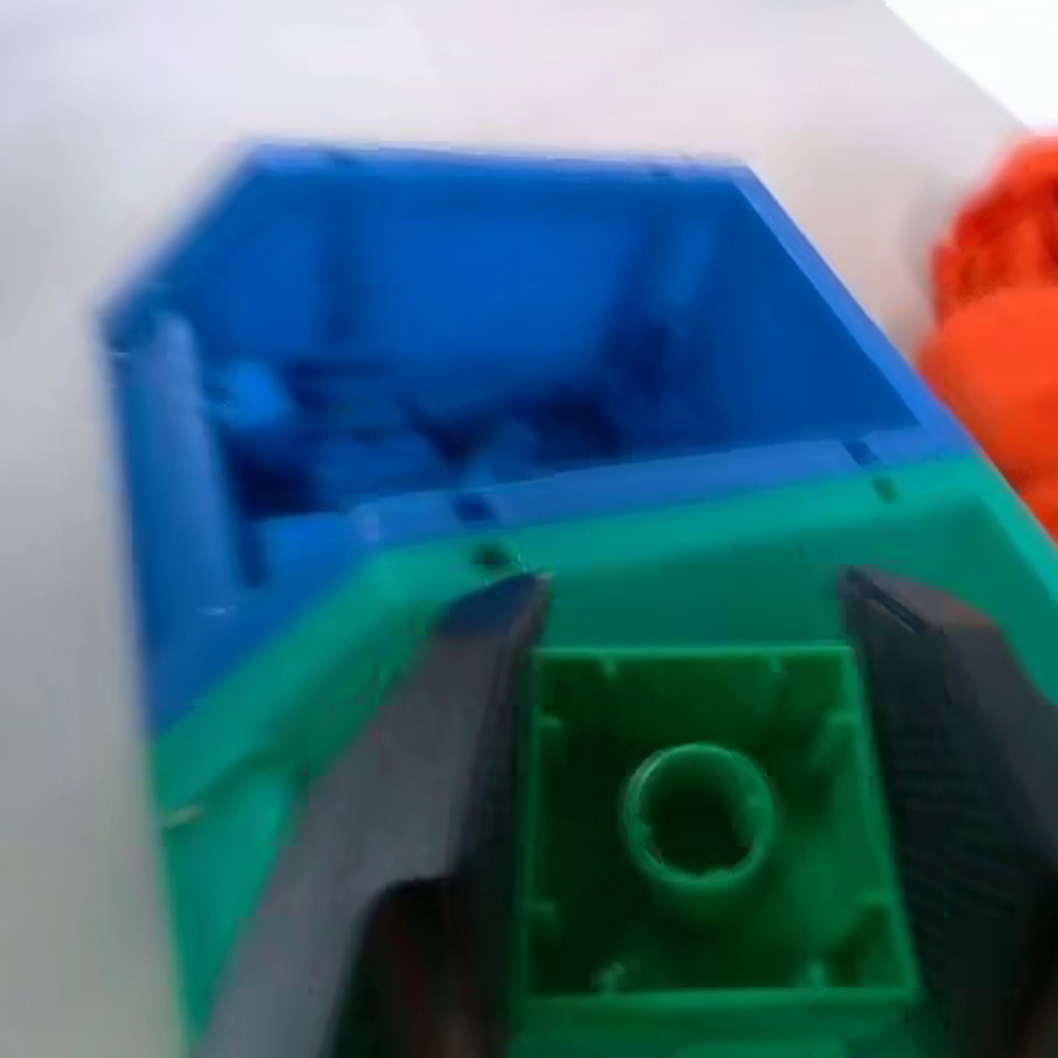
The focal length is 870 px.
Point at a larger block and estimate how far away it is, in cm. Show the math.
Position in the image: (389, 347)
Edge pixels: (126, 467), (801, 236)
Size in the image = √((801 − 126)² + (467 − 236)²) = 713 px
Real size ≈ 17.7 cm
Distance = focal length × real size ÷ size in the image = 870 × 17.7 ÷ 713 = 21.6 cm
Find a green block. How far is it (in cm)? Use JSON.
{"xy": [713, 893], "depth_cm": 7.4}
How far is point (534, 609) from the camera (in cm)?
8.1
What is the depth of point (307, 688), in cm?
12.7
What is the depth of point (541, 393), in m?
0.260
